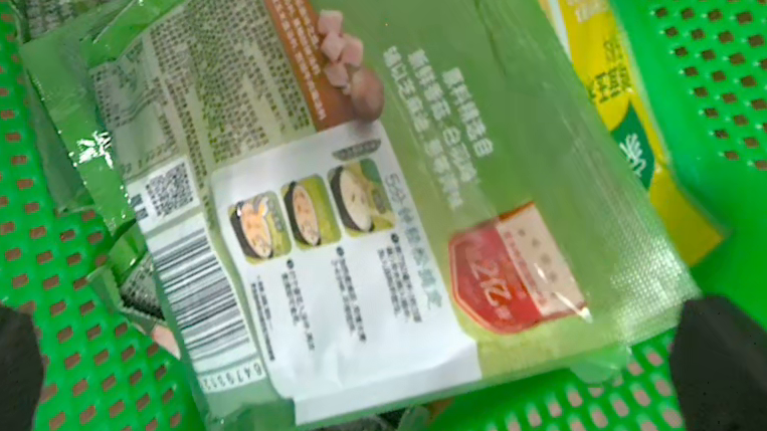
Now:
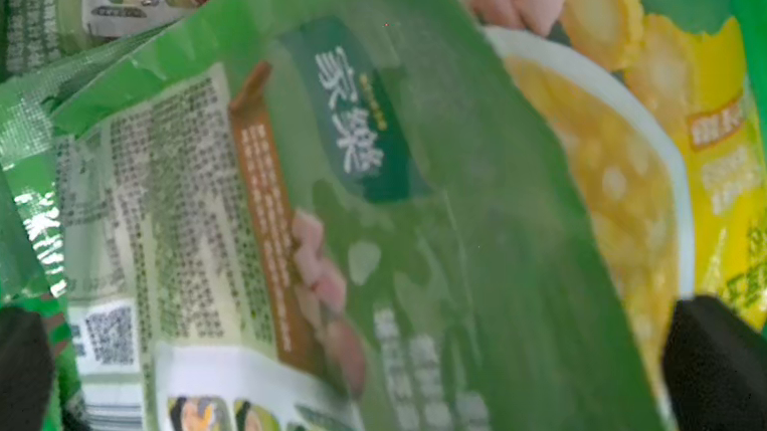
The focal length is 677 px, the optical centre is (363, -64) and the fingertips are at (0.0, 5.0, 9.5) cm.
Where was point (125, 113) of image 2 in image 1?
[161, 20]
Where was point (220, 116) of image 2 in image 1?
out of view
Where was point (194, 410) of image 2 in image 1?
[250, 209]
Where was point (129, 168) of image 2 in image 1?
[171, 57]
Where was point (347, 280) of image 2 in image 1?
[363, 40]
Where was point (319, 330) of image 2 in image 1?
[346, 85]
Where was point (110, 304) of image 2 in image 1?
[165, 167]
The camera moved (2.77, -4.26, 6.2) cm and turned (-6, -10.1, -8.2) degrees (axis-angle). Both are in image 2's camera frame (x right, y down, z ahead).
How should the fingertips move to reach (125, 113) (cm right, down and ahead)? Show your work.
Same point in image 1: (161, 20)
Lens distortion: small
Without the rotation = (161, 20) rotated by (6, 10.1, 8.2) degrees = (282, -73)
Parallax in y = -73 − 113 = -186 px
Pixels from centre = -73 − (-64) = -9 px
Depth = (focal length × move down − pixels from centre × move ahead) / parallax = (677 × (-4.26) − (-9) × 6.2) / (-186) = (-2884.02 − (-55.8)) / (-186) = -2828.22 / (-186) = 15.2 cm
Right of the camera ≈ -5.3 cm
Down from the camera ≈ 3.7 cm
Offset = (right, down, depth) − fingertips = (-5.3, 3.7, 15.2) − (0.0, 5.0, 9.5) = (-5.3, -1.3, 5.7) cm
Between the fingers? no
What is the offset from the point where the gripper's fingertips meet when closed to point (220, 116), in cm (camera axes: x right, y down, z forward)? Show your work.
Same point in image 1: out of view, so can't triangulate
Estimated depth ≈ 12.8 cm
Right of the camera ≈ -2.7 cm
Down from the camera ≈ 3.2 cm
Offset = (right, down, depth) − fingertips = (-2.7, 3.2, 12.8) − (0.0, 5.0, 9.5) = (-2.7, -1.8, 3.3) cm
Between the fingers? no
